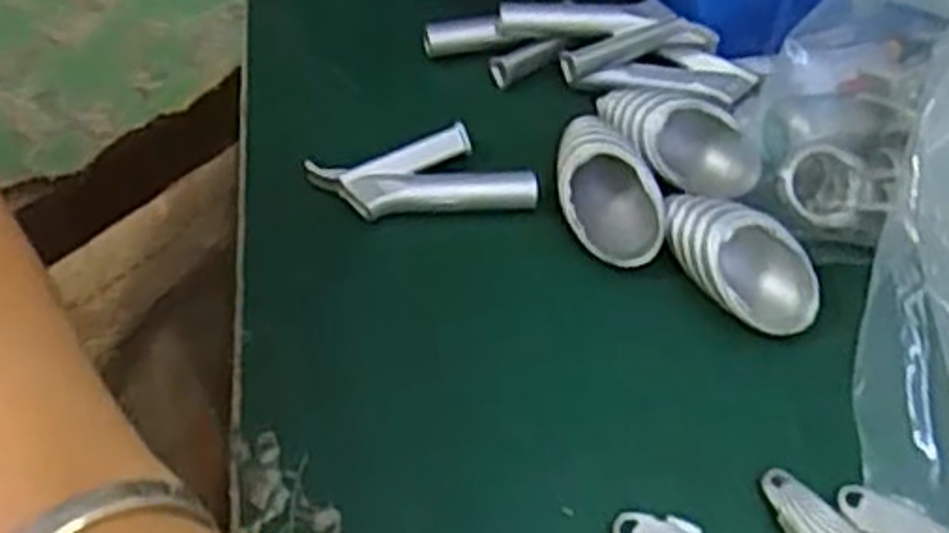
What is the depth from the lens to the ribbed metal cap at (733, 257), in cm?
28.3
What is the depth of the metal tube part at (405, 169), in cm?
31.1
